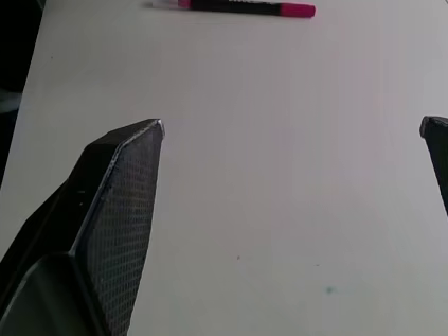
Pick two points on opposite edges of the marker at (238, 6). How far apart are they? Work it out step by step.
True size: about 12.3 cm
Edges: (178, 3), (314, 11)
Apparent size = sqrt((314 - 178)^2 + (11 - 3)^2) = 136 px
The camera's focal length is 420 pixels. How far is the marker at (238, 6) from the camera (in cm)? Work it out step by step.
Depth = focal length * true size / apparent size = 420 * 12.3 / 136 = 38.0 cm
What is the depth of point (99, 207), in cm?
6.4
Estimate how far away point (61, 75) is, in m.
0.303
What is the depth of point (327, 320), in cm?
21.3
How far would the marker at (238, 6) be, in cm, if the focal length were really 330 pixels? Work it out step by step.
Depth = focal length * true size / apparent size = 330 * 12.3 / 136 = 29.8 cm
